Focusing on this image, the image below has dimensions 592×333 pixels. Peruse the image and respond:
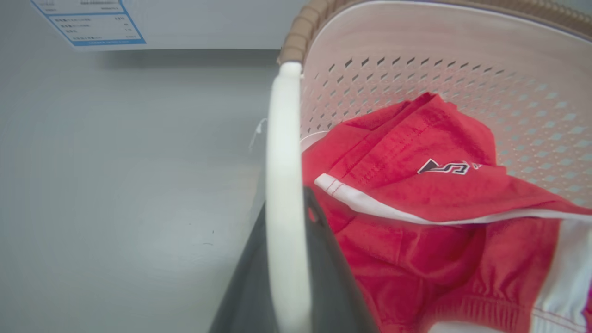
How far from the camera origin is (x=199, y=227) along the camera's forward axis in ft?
0.733

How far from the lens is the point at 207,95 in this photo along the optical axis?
0.251 m

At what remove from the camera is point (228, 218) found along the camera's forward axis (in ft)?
0.751

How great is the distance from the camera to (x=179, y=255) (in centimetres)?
21.5

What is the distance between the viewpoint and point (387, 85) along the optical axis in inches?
7.15

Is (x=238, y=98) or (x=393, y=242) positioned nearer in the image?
(x=393, y=242)

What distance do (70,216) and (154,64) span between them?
176 mm

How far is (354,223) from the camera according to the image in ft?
0.568

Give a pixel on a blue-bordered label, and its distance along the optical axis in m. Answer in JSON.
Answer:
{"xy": [87, 23], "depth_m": 0.177}

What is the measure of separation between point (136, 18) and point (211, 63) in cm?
8.6

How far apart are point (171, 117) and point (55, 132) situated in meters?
0.113

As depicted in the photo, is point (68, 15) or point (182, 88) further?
point (182, 88)

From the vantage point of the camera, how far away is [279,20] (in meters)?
0.189

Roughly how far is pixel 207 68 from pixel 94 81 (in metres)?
0.119

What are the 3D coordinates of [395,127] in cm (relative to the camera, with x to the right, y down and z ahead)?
(7.6, -3.7, 17.6)

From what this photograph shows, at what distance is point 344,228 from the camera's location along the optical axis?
173 mm

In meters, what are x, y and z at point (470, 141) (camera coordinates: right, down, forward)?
(0.134, -0.027, 0.173)
